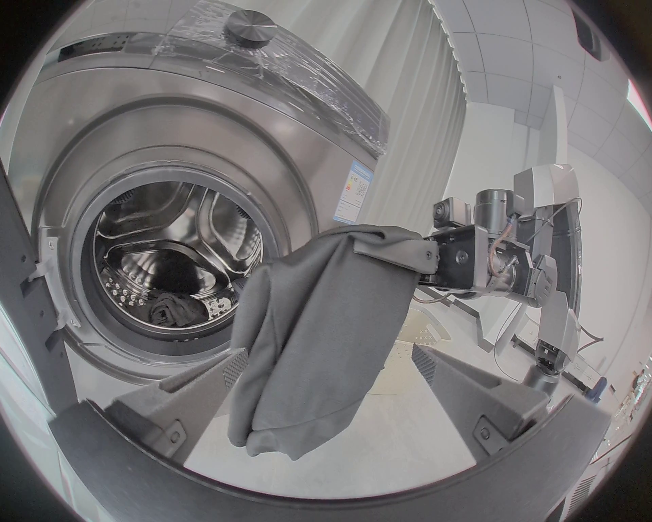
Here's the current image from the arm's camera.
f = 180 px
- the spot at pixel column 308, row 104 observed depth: 17.8 cm.
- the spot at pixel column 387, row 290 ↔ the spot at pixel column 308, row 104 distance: 23.7 cm.
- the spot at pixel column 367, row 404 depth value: 55.8 cm.
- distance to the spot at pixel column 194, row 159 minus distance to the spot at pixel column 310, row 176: -8.8 cm.
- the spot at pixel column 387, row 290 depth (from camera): 13.4 cm.
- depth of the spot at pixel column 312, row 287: 13.3 cm.
